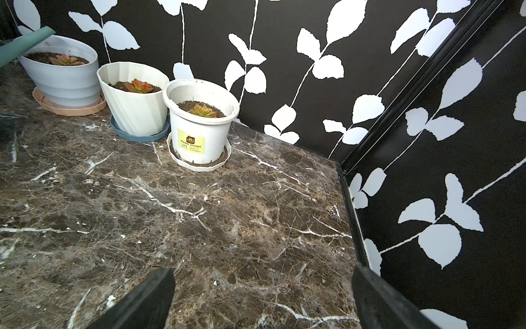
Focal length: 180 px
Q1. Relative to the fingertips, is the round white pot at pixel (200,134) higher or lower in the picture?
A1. In the picture, the round white pot at pixel (200,134) appears higher than the fingertips.

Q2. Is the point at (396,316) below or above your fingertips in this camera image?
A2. The point at (396,316) appears below the fingertips in the camera image.

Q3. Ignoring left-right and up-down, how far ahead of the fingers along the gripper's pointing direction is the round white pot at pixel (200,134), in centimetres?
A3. 33.0 centimetres from the fingertips.

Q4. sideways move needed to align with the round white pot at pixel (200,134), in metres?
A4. I'd say 0.136 metres to the left.

